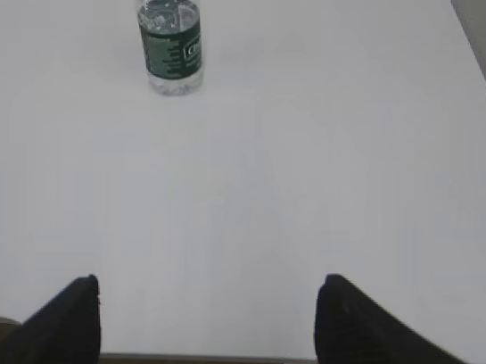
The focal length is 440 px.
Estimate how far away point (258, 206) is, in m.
0.401
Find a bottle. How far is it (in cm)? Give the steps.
Location: (171, 45)
Edge pixels: (143, 48), (202, 45)
Apparent span = √((202 - 143)² + (48 - 45)²) = 59 px
Actual span ≈ 5.7 cm
Distance = focal length · actual span / apparent span = 440 · 5.7 / 59 = 42.5 cm
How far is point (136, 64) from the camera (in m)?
0.511
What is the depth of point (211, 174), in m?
0.424
